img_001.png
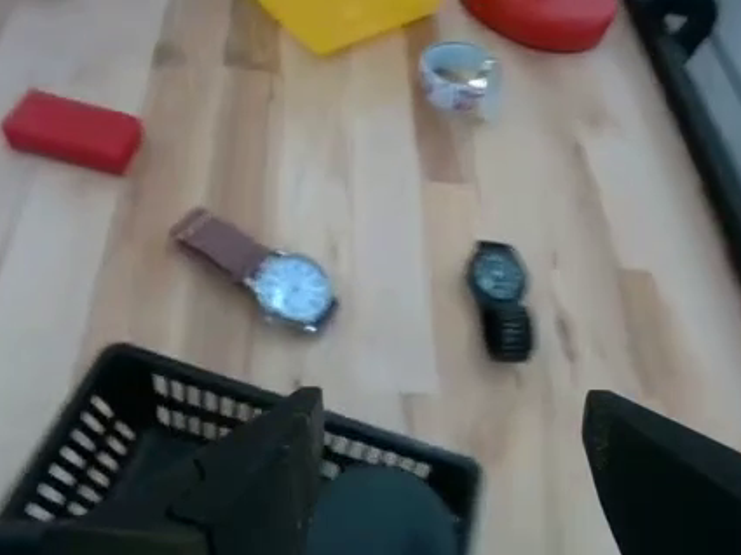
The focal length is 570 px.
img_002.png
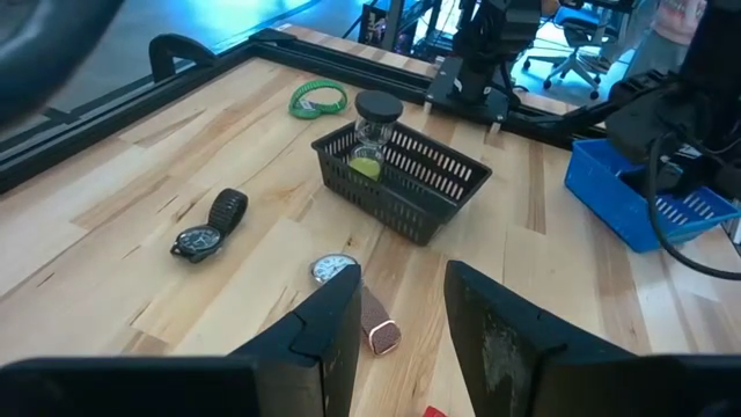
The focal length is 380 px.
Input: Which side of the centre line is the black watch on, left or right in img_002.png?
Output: Left.
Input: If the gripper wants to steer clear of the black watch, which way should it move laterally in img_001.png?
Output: Left.
